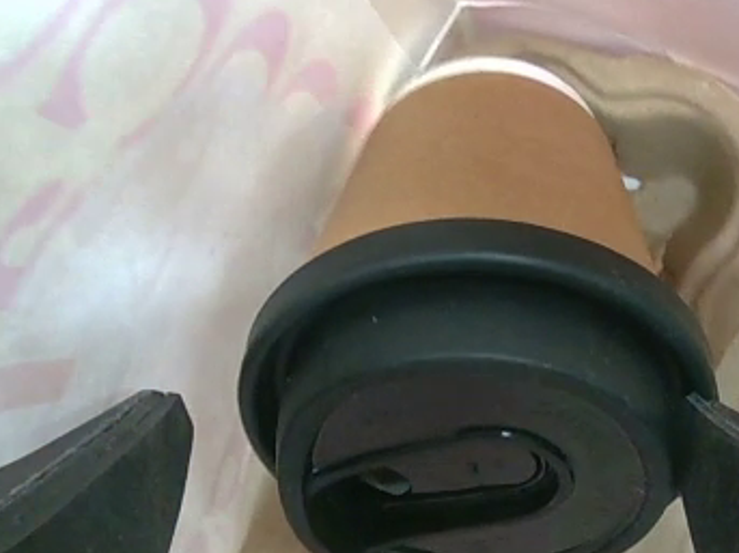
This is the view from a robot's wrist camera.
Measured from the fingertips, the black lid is 24 mm away.
